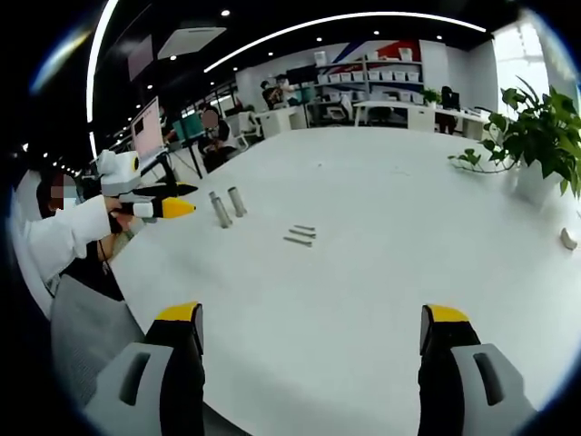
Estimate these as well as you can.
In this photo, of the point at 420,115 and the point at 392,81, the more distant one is the point at 392,81.
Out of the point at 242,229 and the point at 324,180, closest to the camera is the point at 242,229.
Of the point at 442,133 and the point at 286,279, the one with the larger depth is the point at 442,133.
